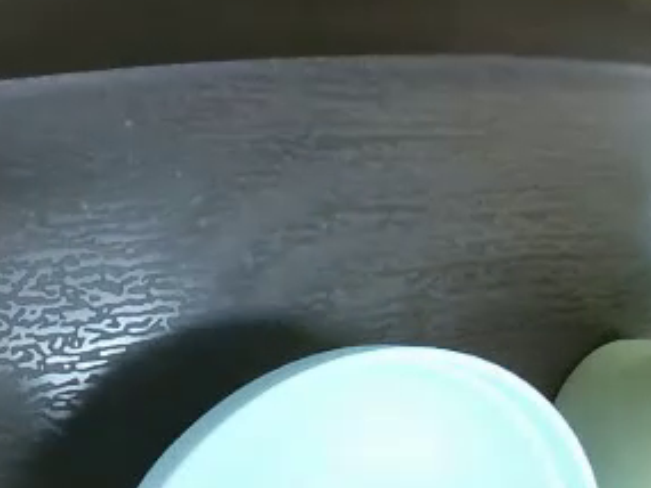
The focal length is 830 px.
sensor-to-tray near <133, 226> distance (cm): 18.0
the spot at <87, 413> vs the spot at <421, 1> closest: spot at <87, 413>
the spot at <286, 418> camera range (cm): 15.5
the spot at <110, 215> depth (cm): 17.8
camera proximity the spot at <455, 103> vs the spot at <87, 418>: spot at <87, 418>
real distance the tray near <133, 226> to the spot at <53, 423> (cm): 4.7
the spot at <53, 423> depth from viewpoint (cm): 16.9
